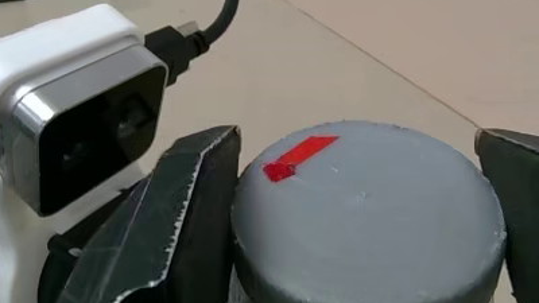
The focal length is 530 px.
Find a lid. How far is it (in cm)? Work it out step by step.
Pixel: (367, 230)
Edge pixels: (236, 237), (504, 237)
Span in pixels = 504 − 236 = 268 px
Real span ≈ 4.2 cm
Depth = focal length × real span ÷ span in pixels = 530 × 4.2 ÷ 268 = 8.3 cm
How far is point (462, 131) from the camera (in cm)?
40.3
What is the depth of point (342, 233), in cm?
8.2
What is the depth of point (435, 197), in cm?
8.9
